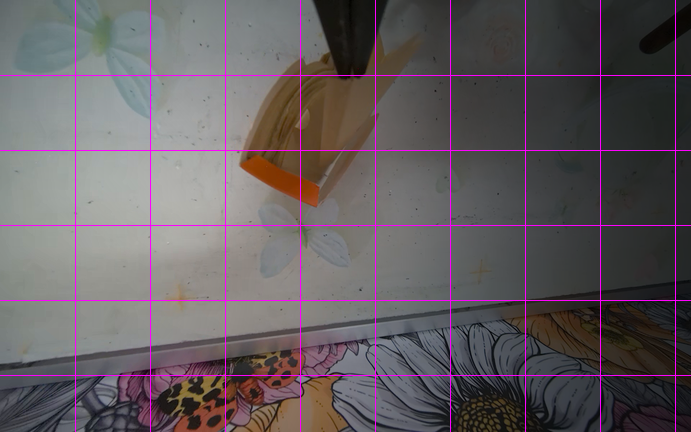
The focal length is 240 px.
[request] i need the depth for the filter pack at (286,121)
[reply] 16.5 centimeters
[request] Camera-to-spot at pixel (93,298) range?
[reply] 25.0 centimeters
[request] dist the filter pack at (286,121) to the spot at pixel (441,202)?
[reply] 22.2 centimeters
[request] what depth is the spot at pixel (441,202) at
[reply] 31.0 centimeters
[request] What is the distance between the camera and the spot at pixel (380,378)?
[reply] 28.8 centimeters
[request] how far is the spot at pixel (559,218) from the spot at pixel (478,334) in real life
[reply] 20.0 centimeters
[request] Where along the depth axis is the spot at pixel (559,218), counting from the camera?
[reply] 35.5 centimeters
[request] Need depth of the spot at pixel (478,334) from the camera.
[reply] 36.3 centimeters
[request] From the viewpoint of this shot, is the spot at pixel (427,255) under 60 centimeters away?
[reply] yes
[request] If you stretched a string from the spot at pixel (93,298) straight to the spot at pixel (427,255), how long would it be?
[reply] 37.4 centimeters
